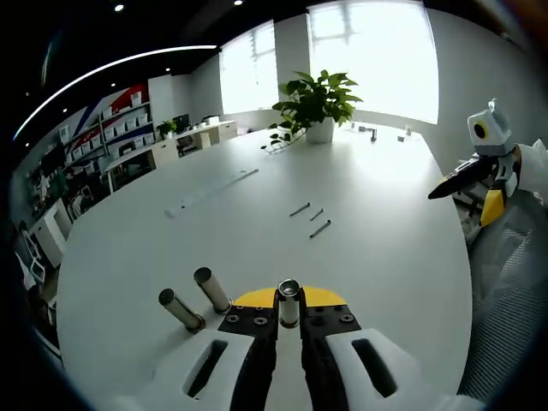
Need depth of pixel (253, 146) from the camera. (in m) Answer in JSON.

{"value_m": 0.833}

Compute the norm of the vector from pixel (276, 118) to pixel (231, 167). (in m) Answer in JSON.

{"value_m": 2.802}

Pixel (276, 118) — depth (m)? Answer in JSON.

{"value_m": 2.974}

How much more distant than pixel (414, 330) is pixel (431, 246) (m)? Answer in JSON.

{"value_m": 0.098}

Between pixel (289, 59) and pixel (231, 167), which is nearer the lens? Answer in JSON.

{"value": "pixel (231, 167)"}

